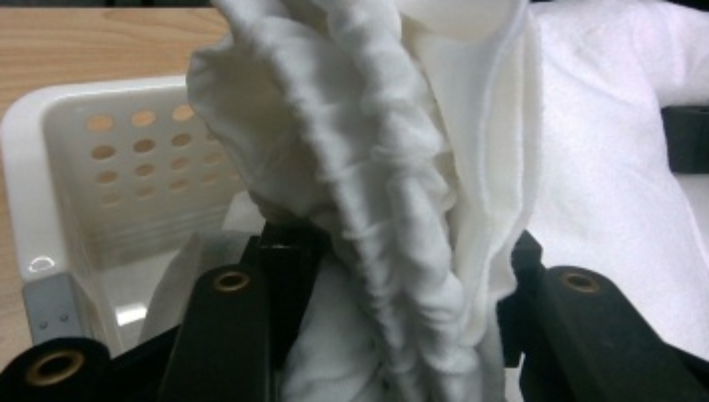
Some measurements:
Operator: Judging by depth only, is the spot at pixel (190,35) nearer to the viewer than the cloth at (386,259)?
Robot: No
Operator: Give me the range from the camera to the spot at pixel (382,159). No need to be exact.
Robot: About 0.06 metres
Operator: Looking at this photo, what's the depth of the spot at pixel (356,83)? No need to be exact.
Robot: About 0.07 metres
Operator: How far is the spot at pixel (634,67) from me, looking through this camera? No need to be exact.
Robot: About 0.15 metres
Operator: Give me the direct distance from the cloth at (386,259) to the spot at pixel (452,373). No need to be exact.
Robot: About 0.02 metres
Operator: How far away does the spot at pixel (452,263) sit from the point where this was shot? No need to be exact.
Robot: About 0.07 metres
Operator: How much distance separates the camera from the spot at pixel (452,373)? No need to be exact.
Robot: About 0.07 metres
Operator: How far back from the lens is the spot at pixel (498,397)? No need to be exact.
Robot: About 0.07 metres
